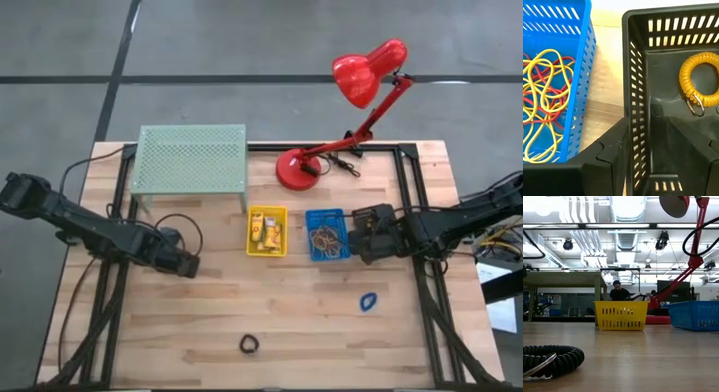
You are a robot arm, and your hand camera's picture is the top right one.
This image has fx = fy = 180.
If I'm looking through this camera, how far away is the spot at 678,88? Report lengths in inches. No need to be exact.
Around 7 inches.
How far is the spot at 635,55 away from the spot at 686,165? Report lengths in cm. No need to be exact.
Around 10 centimetres.
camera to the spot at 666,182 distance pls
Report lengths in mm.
Around 161 millimetres.
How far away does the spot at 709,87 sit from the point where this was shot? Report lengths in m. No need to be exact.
Around 0.17 metres.
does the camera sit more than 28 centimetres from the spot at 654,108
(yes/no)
No.
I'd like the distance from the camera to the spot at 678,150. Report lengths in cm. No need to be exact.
Around 9 centimetres.
